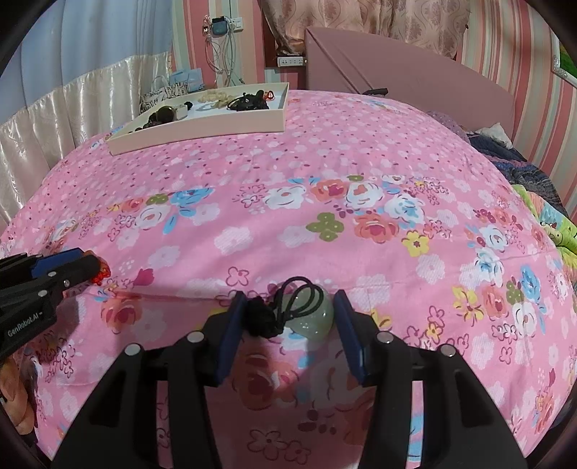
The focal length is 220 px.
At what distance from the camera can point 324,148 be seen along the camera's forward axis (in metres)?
0.246

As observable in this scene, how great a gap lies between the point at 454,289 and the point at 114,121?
1029 millimetres

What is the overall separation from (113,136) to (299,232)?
1.340 ft

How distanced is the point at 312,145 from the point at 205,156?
0.434ft

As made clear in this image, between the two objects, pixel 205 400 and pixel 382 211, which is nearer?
pixel 205 400

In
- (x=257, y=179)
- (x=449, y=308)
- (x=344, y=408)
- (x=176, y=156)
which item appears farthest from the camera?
(x=176, y=156)

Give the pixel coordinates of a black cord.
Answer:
(260, 318)

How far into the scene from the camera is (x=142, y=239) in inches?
6.20

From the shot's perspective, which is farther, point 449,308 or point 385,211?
point 385,211

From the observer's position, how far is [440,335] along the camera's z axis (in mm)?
102

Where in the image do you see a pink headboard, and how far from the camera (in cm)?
(396, 79), 95.6 cm

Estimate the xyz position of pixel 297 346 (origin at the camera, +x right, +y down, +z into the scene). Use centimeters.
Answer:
(0.5, 5.7, 10.7)

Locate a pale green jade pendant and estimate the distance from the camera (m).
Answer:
(309,320), 0.112 m

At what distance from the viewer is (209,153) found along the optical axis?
252mm

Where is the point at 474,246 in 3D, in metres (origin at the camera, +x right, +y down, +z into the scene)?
(0.161, 0.008, 0.144)

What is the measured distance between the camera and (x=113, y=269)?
0.135m

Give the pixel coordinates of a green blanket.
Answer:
(555, 224)

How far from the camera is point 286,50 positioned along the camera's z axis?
0.933m

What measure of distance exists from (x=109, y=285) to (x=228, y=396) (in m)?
0.118

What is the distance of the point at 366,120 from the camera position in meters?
0.307

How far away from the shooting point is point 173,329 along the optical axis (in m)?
0.109

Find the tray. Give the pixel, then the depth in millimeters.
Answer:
[198, 130], 282 millimeters
